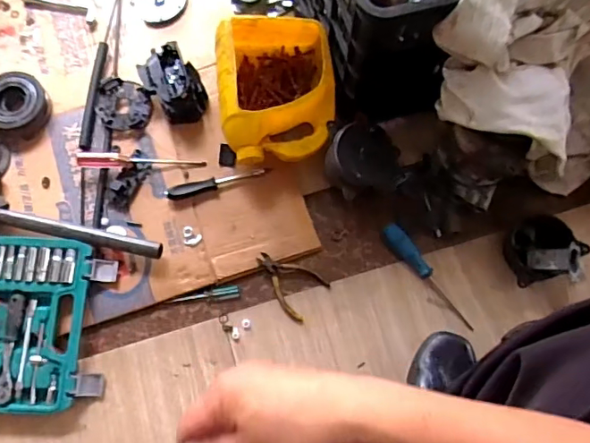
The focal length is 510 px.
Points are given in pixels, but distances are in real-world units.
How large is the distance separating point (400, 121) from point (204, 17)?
39.1 cm

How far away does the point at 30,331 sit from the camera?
73.9 centimetres

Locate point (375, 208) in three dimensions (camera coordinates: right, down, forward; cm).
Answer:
(12.9, -2.0, 81.8)

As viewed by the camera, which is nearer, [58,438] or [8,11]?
[58,438]

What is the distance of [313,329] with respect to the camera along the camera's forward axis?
0.776 m

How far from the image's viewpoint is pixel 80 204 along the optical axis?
82.0 centimetres

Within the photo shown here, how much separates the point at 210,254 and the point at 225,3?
1.519 feet

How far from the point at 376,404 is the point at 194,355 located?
52.3cm

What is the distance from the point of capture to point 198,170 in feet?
2.733

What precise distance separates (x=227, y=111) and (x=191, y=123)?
0.393 ft

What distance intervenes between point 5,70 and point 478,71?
78.6 cm

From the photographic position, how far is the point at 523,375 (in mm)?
405

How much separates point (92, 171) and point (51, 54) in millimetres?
250

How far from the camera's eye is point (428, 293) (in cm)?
79.2

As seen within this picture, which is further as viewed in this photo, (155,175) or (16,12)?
(16,12)

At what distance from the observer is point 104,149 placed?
33.30 inches

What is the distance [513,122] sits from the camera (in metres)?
0.640

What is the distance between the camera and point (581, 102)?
87.5 centimetres

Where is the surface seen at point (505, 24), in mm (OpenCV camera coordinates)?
(245, -228, 608)

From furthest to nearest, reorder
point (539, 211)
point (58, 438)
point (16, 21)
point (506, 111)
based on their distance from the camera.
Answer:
point (16, 21) → point (539, 211) → point (58, 438) → point (506, 111)

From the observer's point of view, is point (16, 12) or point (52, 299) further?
point (16, 12)

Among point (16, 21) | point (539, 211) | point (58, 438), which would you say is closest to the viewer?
point (58, 438)

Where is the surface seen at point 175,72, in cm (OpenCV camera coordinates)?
(-19.0, -23.5, 81.7)
